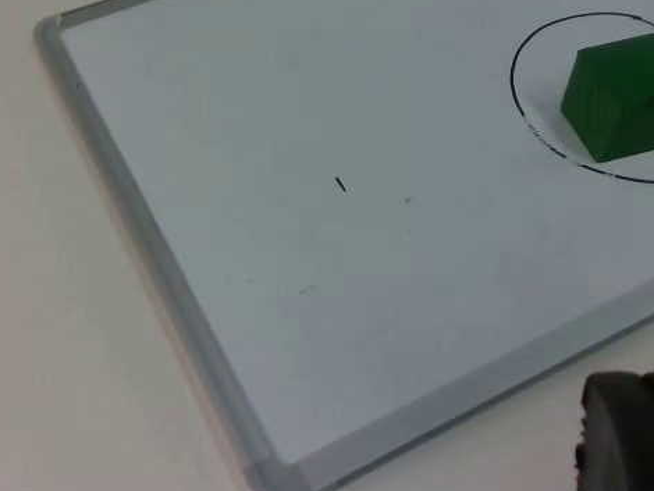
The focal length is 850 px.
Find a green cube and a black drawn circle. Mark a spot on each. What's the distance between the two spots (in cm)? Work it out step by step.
Green cube: pixel (628, 100), depth: about 47.8 cm
Black drawn circle: pixel (512, 81), depth: about 56.1 cm
Offset in the image plane: about 4.9 cm
Depth offset = 56.1 - 47.8 = 8.3 cm
Straight-line distance = sqrt(offset in the image plane^2 + depth offset^2) = sqrt(4.9^2 + 8.3^2) = 9.6 cm
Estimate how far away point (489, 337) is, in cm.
43.7
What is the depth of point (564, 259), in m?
0.467
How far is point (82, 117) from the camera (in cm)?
55.4
